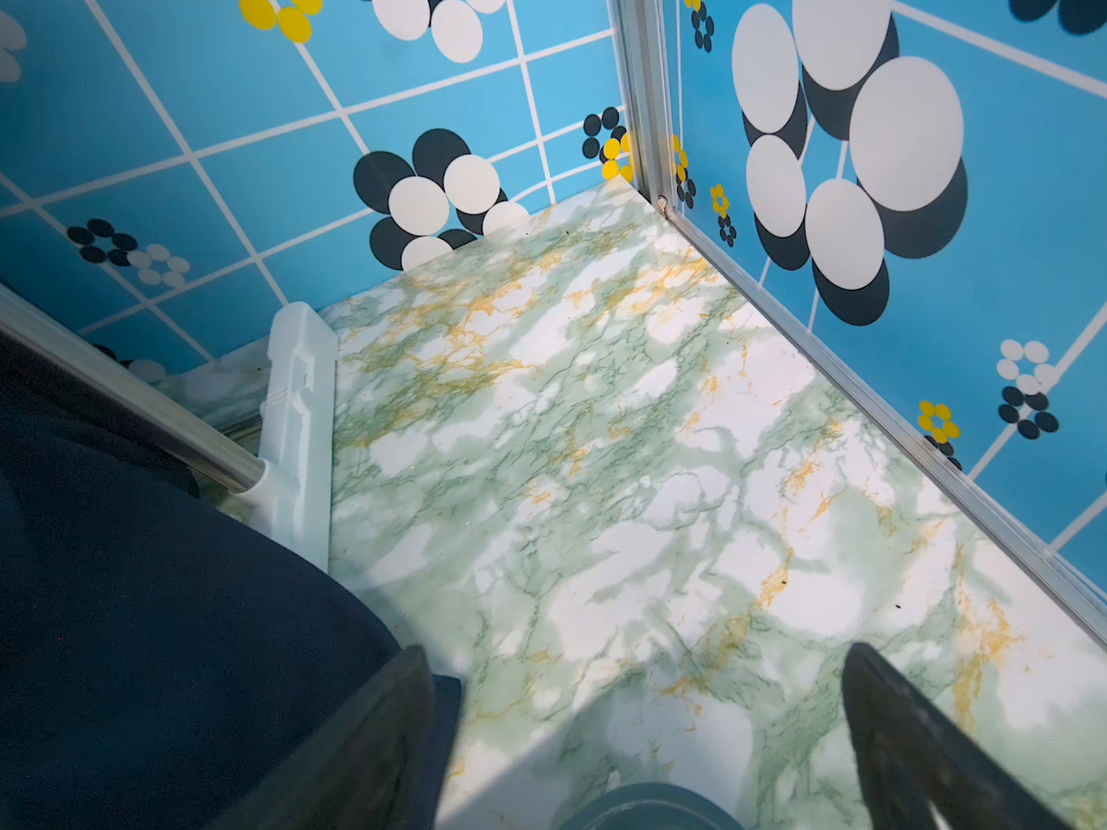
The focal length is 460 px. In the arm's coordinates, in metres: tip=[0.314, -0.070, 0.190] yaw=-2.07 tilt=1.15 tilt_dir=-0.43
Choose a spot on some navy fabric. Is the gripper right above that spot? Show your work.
Navy fabric: at (148, 649)
Going straight down, the gripper lands at: (674, 751)
Error right in the picture ~ -0.194 m
Error up in the picture ~ 0.022 m
Picture right, in the arm's axes = (cos(yaw), sin(yaw)) = (cos(-2.07), sin(-2.07)) = (-0.479, -0.878)
Picture up, in the arm's axes = (-sin(yaw), cos(yaw)) = (0.878, -0.479)
Move = error right * picture right + error up * picture up = -0.194 * (-0.479, -0.878) + 0.022 * (0.878, -0.479) = (0.112, 0.160) m
New position = tip + move = (0.314, -0.070) + (0.112, 0.160) = (0.426, 0.090) m
Length of the move = sqrt(0.112**2 + 0.160**2) = 0.195 m
Lined up (within 0.02 m)? 0.195 >= 0.02, so no
